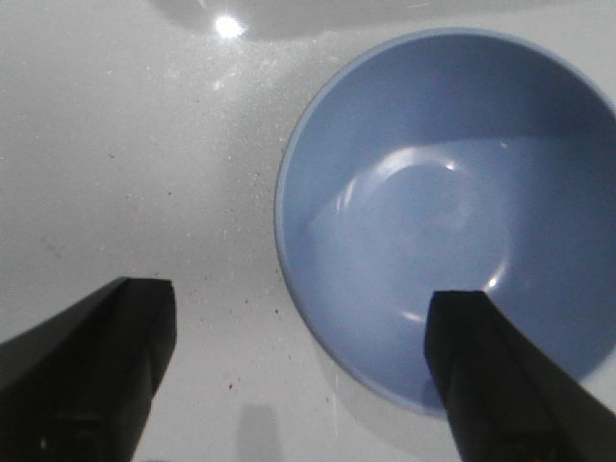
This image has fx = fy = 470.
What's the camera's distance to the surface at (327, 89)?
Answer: About 17.2 cm.
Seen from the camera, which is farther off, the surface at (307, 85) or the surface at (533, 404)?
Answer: The surface at (307, 85).
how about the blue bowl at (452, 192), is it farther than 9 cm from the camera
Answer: Yes.
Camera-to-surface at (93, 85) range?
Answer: About 22.9 cm.
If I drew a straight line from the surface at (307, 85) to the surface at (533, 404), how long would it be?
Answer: About 18.4 cm.
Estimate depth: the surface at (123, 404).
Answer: About 7.6 cm.
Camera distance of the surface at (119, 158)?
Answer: About 22.5 cm.
